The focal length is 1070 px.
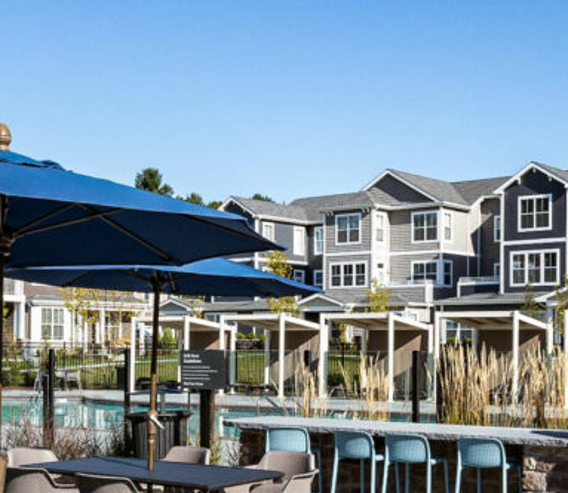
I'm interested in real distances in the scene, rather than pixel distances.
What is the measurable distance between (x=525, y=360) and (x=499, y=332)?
2113 centimetres

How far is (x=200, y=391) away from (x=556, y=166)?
33.2 m

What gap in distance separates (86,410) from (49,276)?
28.3 feet

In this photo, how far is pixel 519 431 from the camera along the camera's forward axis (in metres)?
8.33

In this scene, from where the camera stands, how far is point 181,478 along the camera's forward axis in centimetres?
658

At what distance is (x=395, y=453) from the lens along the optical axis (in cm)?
842

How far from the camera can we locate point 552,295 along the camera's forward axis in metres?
38.5

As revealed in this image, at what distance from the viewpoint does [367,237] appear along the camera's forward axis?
148 feet

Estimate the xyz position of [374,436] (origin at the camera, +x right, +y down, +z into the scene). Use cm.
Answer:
(77, 161, 894)

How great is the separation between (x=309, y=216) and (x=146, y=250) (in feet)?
141

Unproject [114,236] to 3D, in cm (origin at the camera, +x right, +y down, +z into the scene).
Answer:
(-90, -5, 576)

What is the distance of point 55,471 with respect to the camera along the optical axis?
7.00 m

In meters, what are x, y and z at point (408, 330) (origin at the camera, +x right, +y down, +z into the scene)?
(3.12, 2.13, 26.57)

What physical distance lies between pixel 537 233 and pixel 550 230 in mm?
621

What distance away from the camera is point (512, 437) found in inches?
318

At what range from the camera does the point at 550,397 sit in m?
9.70

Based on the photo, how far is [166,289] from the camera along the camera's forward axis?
8887 mm
